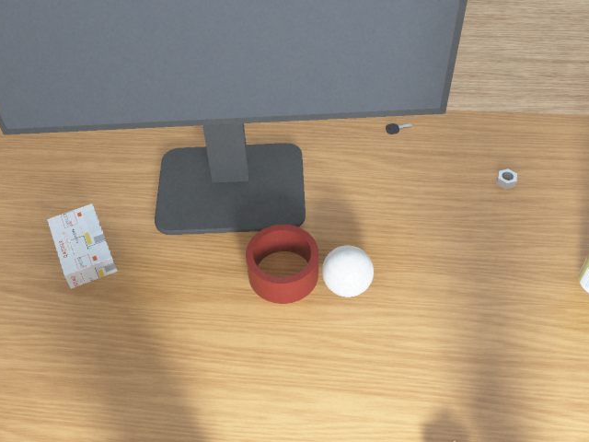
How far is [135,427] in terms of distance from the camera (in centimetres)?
81.0

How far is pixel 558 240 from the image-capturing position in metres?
0.967

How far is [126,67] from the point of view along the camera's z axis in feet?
2.794

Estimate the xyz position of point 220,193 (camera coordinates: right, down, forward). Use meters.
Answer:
(-0.110, -0.040, 1.023)

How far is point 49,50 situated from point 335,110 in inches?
14.53

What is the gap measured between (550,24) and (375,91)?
209.2cm

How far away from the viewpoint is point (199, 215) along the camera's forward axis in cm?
99.7

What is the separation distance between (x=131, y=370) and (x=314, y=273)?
10.34 inches

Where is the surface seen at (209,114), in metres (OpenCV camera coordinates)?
(-0.114, -0.142, 0.917)

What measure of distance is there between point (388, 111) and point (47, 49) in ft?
1.448

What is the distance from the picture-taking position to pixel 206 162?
106.4 centimetres

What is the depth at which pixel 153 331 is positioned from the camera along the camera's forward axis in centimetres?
89.1

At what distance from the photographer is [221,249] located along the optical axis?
971 mm

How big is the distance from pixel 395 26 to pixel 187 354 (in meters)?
0.475

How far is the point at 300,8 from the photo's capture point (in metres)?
0.797

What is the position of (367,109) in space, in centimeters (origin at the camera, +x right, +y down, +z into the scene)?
(9.7, -14.8, 92.1)

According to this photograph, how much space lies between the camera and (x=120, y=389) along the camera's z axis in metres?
0.841

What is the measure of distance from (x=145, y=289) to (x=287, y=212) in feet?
0.751
